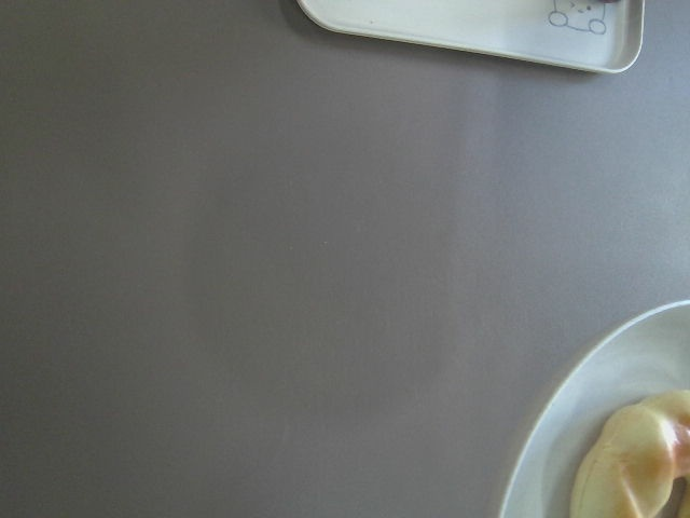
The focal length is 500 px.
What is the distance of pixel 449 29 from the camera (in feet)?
1.219

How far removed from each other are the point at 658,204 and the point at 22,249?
49.8cm

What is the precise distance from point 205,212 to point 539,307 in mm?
275

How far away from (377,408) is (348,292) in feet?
0.295

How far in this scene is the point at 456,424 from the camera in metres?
0.395

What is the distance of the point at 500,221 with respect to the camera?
0.398 meters

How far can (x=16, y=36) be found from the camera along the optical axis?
0.957ft

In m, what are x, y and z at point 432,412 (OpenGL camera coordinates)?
(0.067, -0.116, -0.387)

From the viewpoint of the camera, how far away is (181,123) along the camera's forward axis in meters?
0.322

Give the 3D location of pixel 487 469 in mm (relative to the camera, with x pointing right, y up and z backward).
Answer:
(116, -169, -407)

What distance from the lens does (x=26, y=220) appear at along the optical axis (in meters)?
0.298

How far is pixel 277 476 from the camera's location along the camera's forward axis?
35.2cm

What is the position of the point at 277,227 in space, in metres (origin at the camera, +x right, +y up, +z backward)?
(-0.046, 0.024, -0.343)

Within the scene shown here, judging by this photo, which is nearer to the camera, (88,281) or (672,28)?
(88,281)

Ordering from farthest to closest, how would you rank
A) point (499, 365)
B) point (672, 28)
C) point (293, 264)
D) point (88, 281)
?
point (672, 28)
point (499, 365)
point (293, 264)
point (88, 281)

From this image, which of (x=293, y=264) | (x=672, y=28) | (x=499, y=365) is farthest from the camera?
(x=672, y=28)

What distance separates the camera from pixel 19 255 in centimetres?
29.8

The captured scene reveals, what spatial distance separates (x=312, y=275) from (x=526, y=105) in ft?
0.722

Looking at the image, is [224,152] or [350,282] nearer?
[224,152]

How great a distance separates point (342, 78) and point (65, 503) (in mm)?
332

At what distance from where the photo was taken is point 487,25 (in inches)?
15.02

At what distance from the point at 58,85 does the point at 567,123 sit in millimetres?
372
